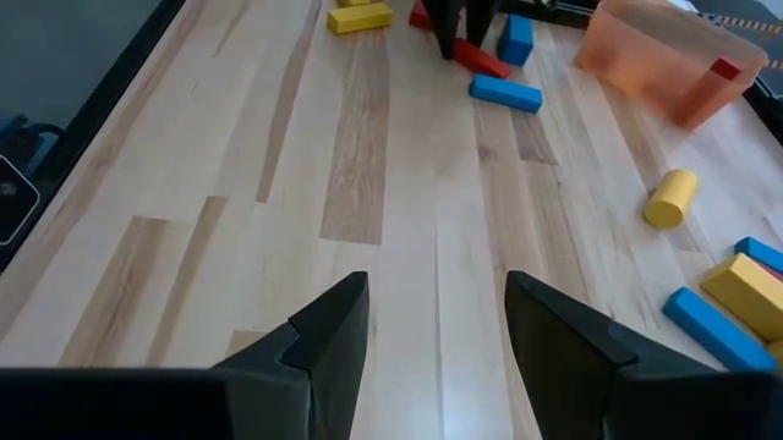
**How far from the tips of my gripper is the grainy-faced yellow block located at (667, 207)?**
33.4 centimetres

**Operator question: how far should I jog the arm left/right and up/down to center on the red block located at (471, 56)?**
right 7.4 centimetres, up 7.4 centimetres

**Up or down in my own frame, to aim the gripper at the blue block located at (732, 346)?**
down

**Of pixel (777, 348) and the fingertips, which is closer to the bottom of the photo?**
pixel (777, 348)

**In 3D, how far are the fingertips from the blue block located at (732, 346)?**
30.3 centimetres

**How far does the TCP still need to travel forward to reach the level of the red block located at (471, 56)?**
39.4 centimetres

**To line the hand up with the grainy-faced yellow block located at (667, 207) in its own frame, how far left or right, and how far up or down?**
right 22.9 centimetres, down 5.5 centimetres

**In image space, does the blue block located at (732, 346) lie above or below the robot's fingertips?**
below

